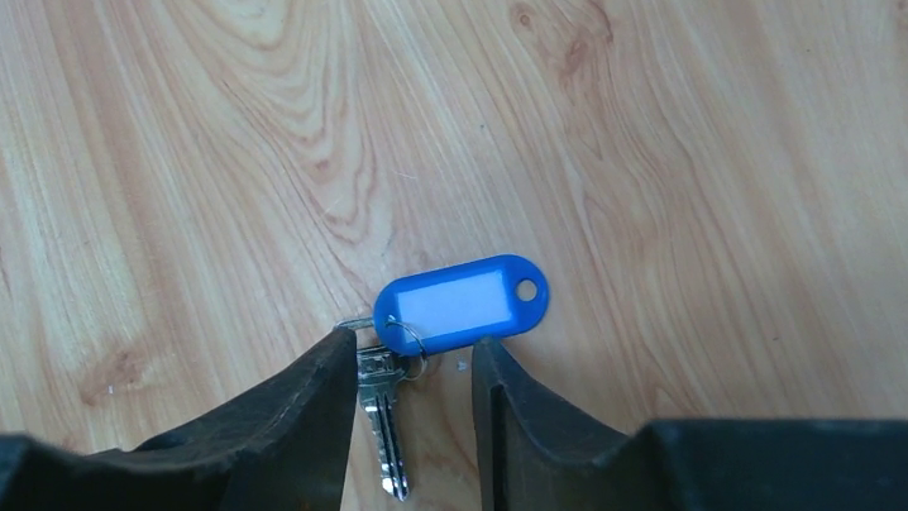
Q1. Distance from the end of the fingers to the silver key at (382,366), please.
A1. About 14 mm

Q2. Could you estimate how far the blue tag is from the fingertips of the gripper?
A2. About 14 mm

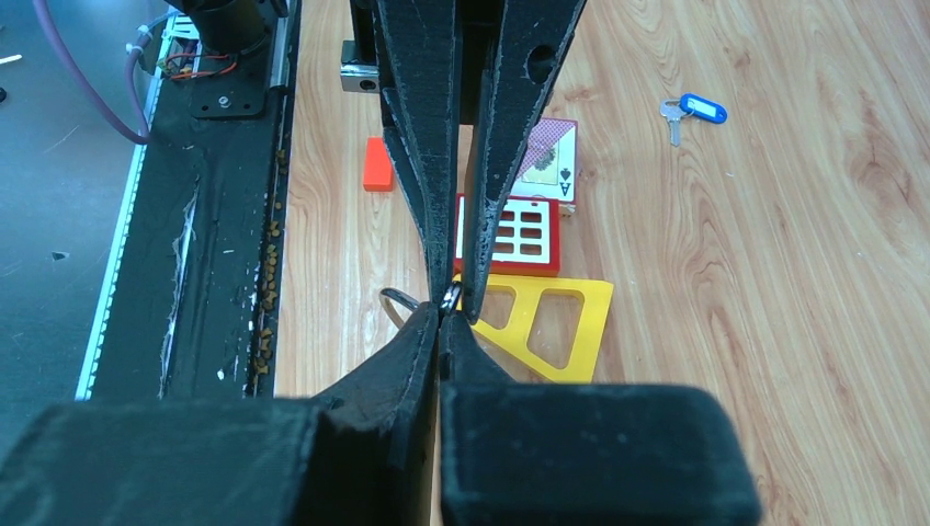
Q3. Distance from the end of the fingers to the silver key, please.
A3. About 413 mm

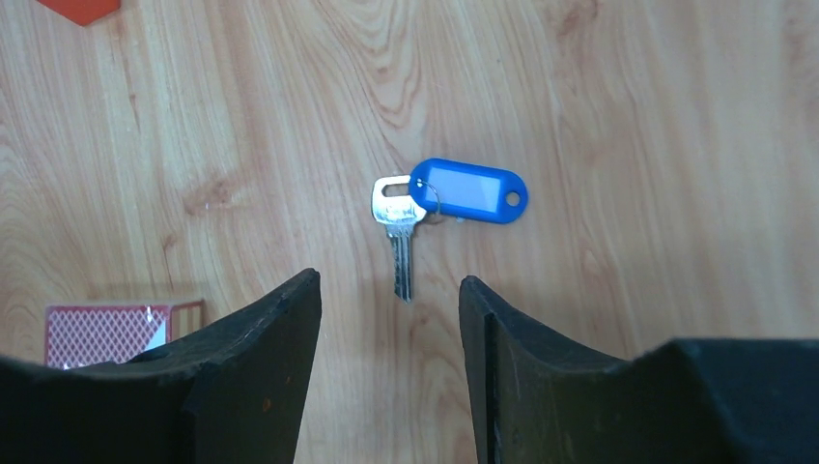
Q4. Distance from the end of the fingers to the silver key, please.
A4. About 38 mm

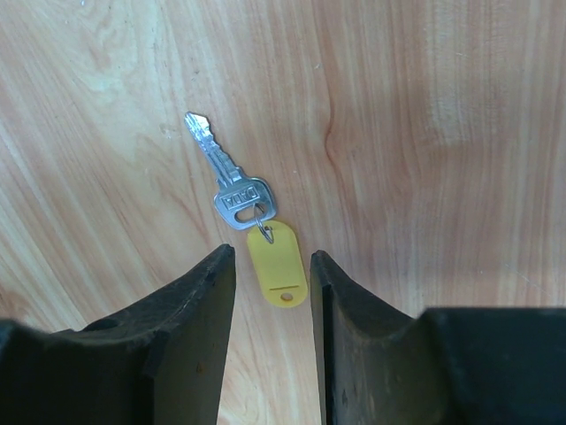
Q5. Distance from the end of the fingers to the silver key, please.
A5. About 29 mm

